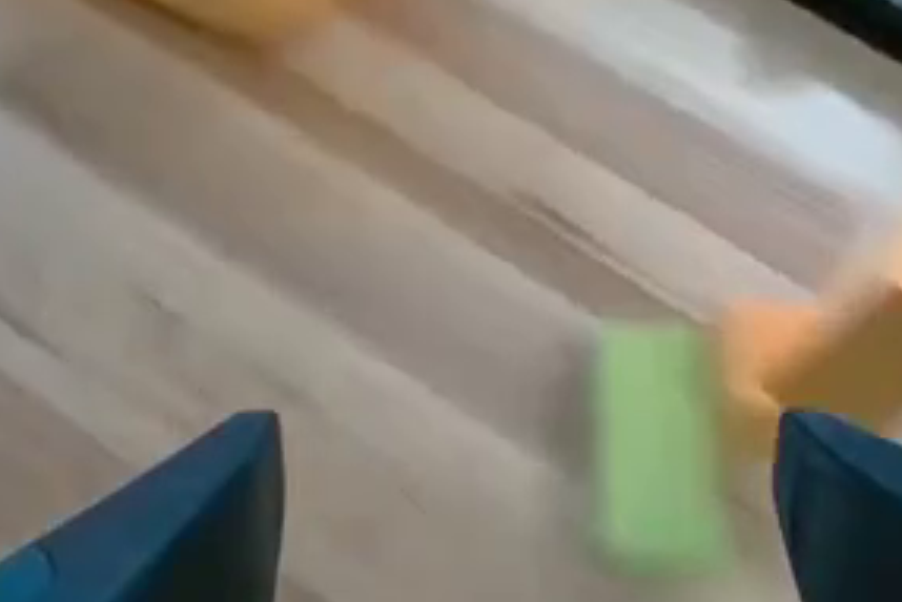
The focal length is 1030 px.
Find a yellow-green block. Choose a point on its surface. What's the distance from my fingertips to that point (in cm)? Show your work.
Where the fingertips would meet: pixel (546, 451), depth ≈ 10.9 cm
Yellow-green block: pixel (660, 499), depth ≈ 25.7 cm
Forward = object depth - fingertip depth = 25.7 - 10.9 = 14.8 cm
Right of the fingertips ≈ 4.3 cm
Down from the fingertips ≈ 3.7 cm
Total distance = √(forward² + right² + down²) = √(14.8² + 4.3² + 3.7²) = 15.8 cm
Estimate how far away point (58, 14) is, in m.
0.303
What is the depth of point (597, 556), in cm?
26.0
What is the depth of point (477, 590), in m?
0.251
